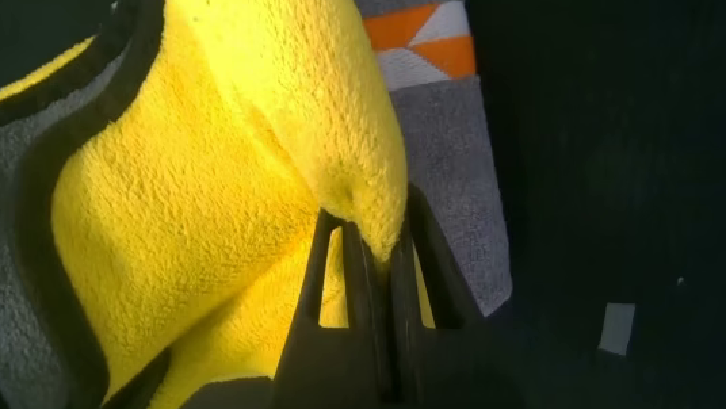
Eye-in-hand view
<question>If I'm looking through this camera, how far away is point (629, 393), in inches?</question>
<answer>9.9 in</answer>
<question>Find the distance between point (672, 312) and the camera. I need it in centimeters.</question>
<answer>23.6 cm</answer>
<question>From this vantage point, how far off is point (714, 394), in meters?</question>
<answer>0.240 m</answer>
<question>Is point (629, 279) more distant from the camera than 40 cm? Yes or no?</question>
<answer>no</answer>
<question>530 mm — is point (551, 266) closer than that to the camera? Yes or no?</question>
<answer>yes</answer>
